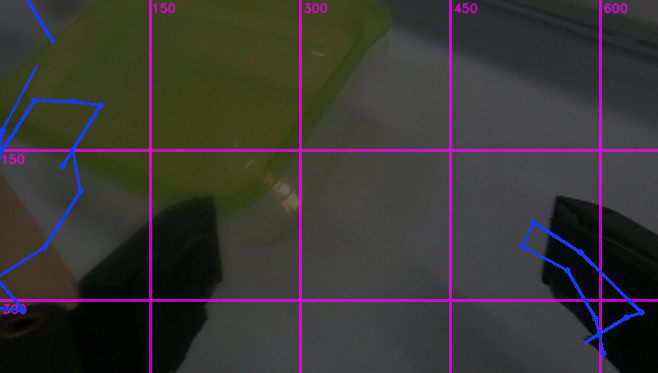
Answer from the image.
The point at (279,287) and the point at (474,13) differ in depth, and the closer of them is the point at (279,287).
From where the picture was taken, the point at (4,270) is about 19 cm away.
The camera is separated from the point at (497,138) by 17 cm.
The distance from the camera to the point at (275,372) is 14 cm.
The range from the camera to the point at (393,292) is 15 cm.
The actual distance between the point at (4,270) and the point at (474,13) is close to 27 cm.
